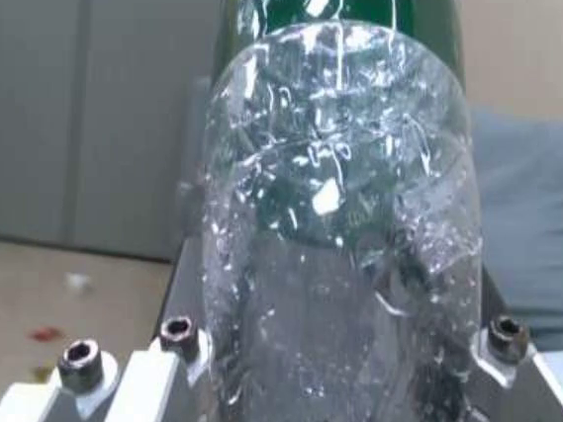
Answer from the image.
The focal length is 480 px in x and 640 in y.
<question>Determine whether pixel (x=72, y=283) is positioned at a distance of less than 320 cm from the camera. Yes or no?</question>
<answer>Yes.</answer>
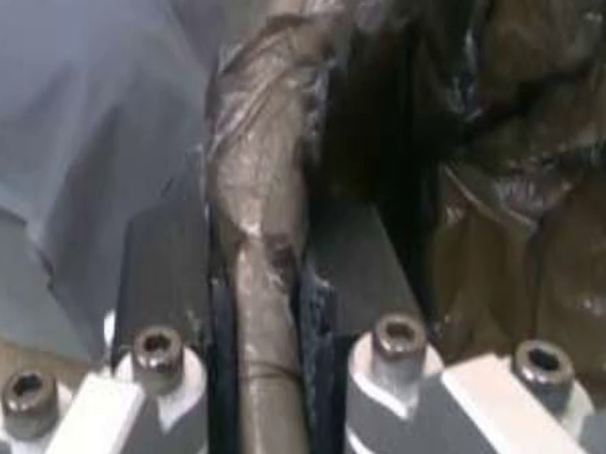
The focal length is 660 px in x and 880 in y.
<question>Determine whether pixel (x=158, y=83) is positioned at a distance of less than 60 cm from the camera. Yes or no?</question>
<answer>Yes.</answer>
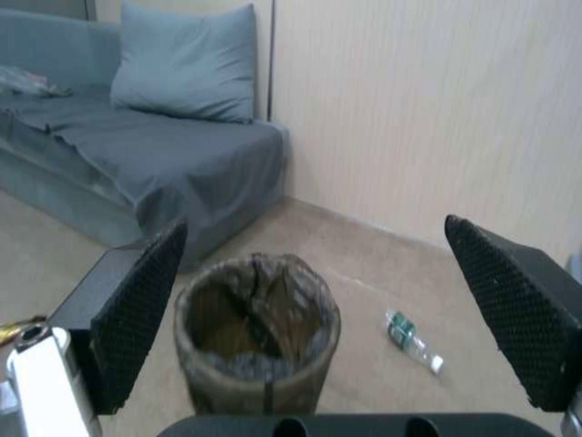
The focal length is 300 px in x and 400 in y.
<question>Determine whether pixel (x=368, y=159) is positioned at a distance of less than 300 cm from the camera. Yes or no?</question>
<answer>Yes.</answer>
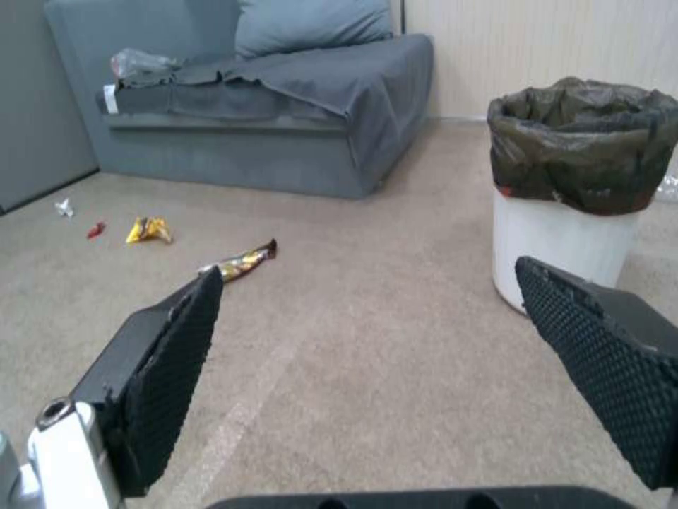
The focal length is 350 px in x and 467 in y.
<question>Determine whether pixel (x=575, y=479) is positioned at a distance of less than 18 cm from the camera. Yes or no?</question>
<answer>No.</answer>
